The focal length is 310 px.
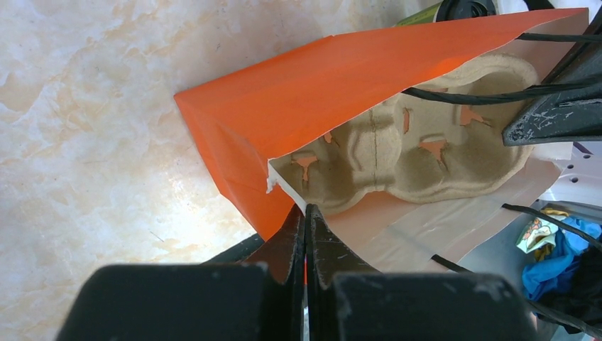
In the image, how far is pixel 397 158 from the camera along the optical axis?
0.221 metres

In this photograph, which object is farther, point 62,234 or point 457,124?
point 62,234

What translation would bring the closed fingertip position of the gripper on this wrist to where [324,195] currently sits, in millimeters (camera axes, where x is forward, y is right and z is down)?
(91, 15, 0)

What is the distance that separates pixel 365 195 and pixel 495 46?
13.6cm

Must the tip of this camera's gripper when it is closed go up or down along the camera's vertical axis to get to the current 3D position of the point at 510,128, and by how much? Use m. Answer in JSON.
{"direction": "up", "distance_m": 0.047}

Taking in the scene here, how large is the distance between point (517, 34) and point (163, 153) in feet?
1.080

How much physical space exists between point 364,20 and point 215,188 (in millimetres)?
305

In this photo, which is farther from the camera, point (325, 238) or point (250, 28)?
point (250, 28)

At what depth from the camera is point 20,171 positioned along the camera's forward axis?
285mm

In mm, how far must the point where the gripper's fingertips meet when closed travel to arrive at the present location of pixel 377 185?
99

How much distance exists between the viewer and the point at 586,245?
718 mm

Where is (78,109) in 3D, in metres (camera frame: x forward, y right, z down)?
(0.297, -0.223, -0.060)

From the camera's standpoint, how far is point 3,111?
0.272 meters

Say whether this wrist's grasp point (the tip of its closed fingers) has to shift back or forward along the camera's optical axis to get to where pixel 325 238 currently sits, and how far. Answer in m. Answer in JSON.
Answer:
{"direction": "back", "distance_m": 0.052}

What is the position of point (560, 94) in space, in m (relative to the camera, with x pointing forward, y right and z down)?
(0.180, 0.151, -0.045)

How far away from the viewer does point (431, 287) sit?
0.032 meters

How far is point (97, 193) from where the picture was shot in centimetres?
31.8

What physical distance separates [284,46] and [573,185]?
40.4cm

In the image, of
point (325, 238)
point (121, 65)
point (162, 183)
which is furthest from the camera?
point (162, 183)

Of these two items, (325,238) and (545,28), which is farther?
(545,28)

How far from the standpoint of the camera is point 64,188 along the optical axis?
0.995 feet

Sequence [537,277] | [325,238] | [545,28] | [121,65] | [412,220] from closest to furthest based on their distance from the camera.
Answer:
[325,238] → [545,28] → [412,220] → [121,65] → [537,277]

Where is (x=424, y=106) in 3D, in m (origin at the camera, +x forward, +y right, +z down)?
(0.233, 0.090, -0.049)

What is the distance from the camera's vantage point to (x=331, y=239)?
9.7 centimetres

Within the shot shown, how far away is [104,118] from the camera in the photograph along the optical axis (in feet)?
1.010

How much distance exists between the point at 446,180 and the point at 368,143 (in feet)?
0.241
